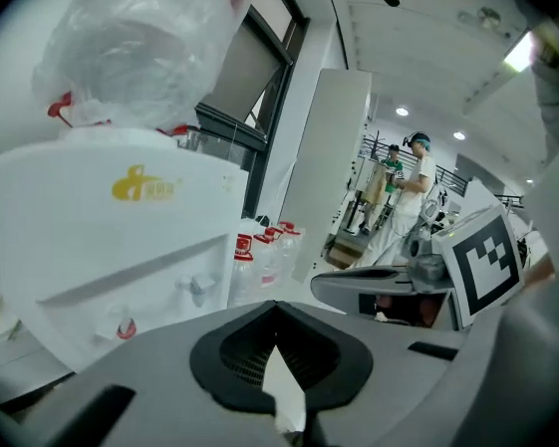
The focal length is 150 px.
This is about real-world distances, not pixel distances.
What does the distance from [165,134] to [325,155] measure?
42.79 inches

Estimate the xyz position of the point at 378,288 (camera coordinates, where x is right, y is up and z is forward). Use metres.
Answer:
(0.079, -0.051, 0.103)

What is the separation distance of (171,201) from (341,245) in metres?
2.186

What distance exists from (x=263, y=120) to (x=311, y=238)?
3.603 ft

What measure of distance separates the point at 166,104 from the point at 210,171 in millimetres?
120

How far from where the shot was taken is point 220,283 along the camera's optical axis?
268 mm

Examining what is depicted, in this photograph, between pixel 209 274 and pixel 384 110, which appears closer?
pixel 209 274

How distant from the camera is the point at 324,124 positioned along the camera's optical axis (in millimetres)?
1024

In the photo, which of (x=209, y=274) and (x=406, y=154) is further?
(x=406, y=154)

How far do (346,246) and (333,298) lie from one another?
2.115 meters

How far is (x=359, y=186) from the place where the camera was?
5.723 feet

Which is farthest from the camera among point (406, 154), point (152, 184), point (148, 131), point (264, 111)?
point (406, 154)

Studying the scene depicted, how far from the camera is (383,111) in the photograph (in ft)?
9.314

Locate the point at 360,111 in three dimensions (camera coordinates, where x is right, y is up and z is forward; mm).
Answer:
(596, 822, 890)

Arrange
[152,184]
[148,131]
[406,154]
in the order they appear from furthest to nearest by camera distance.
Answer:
[406,154] > [148,131] > [152,184]

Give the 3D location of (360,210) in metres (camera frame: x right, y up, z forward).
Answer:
(1.472, 0.242, 2.566)

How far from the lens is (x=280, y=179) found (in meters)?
1.254

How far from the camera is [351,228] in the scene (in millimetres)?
2544

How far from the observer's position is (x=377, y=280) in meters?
0.116

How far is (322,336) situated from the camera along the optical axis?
0.060m

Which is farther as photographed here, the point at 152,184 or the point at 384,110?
the point at 384,110

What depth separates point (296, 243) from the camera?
3.701 feet

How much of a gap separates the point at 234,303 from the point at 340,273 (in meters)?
0.686
